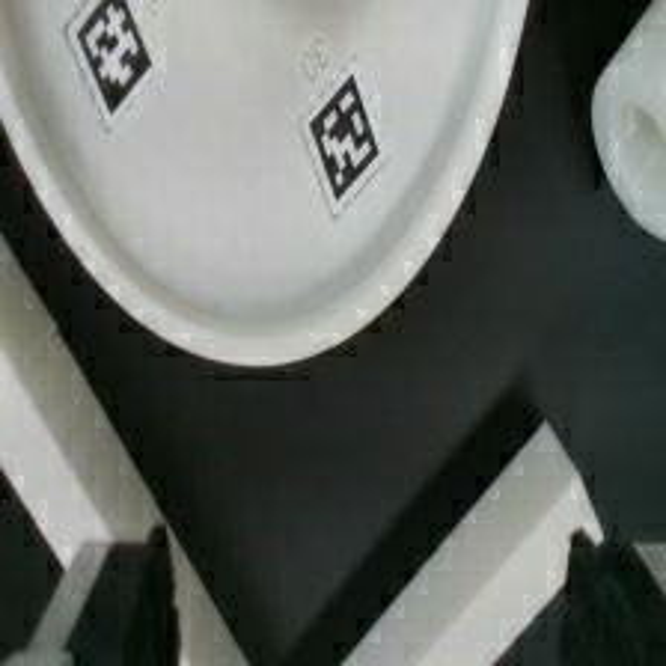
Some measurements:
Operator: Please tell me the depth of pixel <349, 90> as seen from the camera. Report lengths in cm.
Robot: 18.2 centimetres
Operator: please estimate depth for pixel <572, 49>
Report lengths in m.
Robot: 0.186 metres
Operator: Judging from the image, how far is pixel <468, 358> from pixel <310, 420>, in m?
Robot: 0.071 metres
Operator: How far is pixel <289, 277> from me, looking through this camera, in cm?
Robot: 19.2 centimetres
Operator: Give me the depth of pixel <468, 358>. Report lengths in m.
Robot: 0.205 metres
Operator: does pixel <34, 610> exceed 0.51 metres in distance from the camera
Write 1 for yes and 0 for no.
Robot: 0
